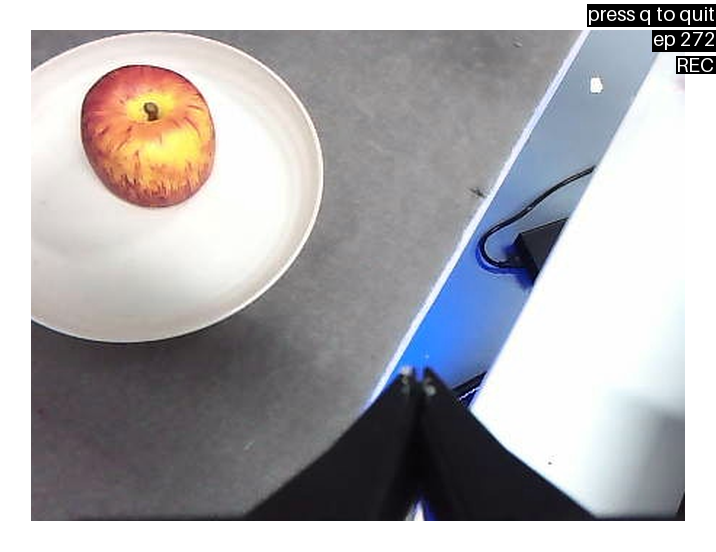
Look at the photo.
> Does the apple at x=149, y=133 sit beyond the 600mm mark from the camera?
No.
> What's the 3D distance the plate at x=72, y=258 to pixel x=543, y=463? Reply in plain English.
Looks like 289mm.
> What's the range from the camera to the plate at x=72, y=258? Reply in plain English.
393mm.
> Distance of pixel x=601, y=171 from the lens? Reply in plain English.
I'd estimate 423mm.
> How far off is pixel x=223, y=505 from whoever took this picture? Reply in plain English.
Estimated at 354mm.
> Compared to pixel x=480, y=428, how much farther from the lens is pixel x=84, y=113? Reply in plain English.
Pixel x=84, y=113 is farther by 272mm.
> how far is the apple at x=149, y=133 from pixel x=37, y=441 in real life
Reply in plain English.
I get 172mm.
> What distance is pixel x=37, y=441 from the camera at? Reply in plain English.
364mm from the camera.
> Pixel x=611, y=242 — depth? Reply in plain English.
The camera is 406mm from pixel x=611, y=242.
